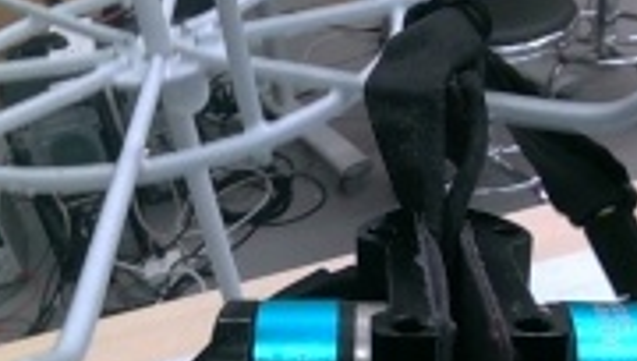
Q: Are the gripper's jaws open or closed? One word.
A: Closed
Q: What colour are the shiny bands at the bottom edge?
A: They are bright blue.
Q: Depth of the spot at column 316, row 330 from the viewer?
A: 8 cm.
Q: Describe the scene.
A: A black gripper is in the foreground over a light wooden surface, with a white rack made of curved bars and spokes to the left. Behind them is a grey floor with tangled cables and some equipment. Part of a round dark stool with metal legs shows at the top right.
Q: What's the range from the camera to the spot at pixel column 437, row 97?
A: 9 cm.
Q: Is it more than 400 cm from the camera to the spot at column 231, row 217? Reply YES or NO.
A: NO.
